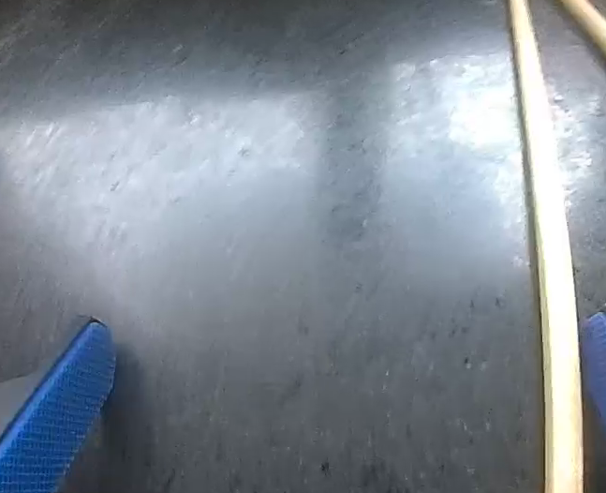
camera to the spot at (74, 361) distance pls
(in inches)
4.1 inches, roughly.
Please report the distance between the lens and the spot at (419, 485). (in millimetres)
The depth is 107 millimetres.
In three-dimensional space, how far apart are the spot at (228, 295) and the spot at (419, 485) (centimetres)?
That's roughly 5.8 centimetres.
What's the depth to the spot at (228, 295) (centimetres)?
It's roughly 12.7 centimetres from the lens.
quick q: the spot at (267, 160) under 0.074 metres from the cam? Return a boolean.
false
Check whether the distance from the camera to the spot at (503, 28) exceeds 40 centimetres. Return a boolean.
false
